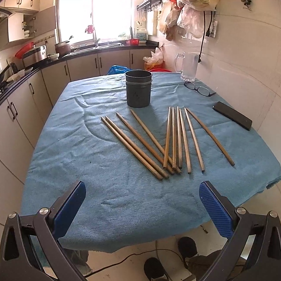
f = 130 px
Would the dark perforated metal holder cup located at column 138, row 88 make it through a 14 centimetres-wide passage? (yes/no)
yes

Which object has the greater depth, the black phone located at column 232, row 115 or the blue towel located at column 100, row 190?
Comparing the blue towel located at column 100, row 190 and the black phone located at column 232, row 115, the more distant object is the black phone.

